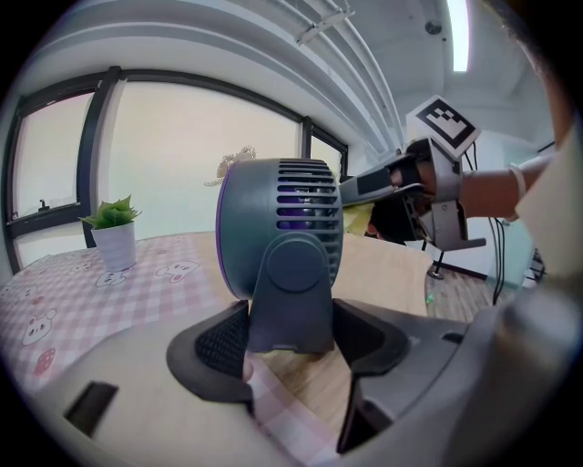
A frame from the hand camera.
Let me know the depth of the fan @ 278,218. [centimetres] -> Approx. 7.8 cm
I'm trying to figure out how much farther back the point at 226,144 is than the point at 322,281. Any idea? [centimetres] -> Approx. 78.7 cm
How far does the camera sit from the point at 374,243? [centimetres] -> Approx. 50.2 cm
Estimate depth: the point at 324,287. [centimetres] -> Approx. 7.4 cm
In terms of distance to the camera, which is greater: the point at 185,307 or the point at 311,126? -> The point at 311,126
